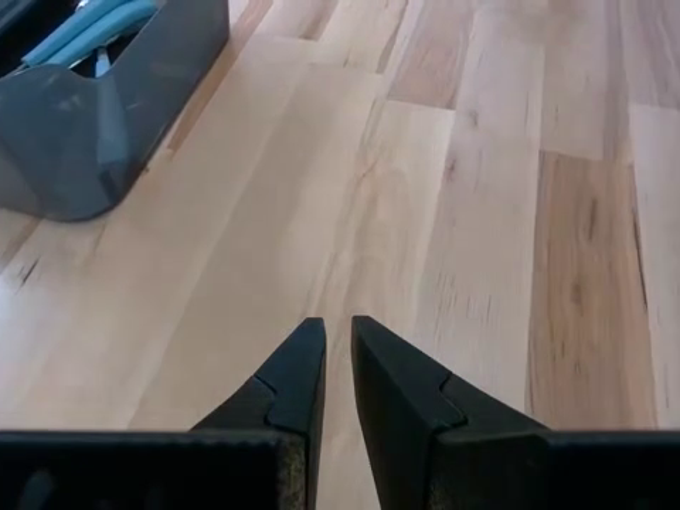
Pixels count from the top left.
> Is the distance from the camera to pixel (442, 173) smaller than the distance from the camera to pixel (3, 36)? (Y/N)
Y.
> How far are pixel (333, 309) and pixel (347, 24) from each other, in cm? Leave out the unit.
20.5
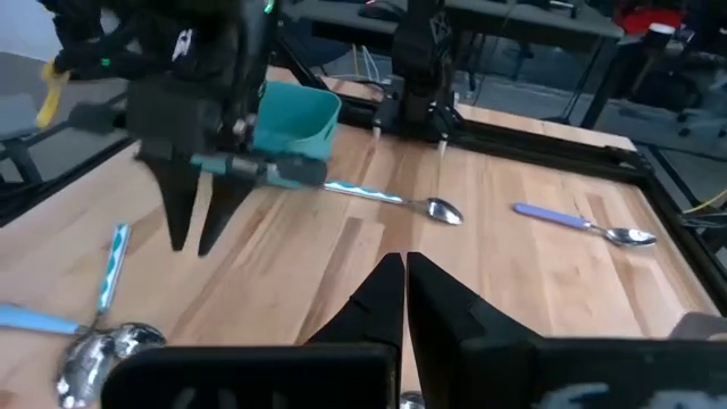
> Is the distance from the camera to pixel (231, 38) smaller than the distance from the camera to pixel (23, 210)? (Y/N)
Y.
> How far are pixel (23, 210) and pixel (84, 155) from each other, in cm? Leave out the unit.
11.1
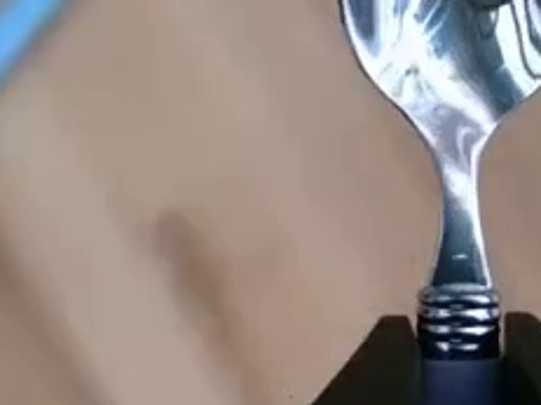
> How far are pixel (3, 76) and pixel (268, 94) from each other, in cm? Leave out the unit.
8.8
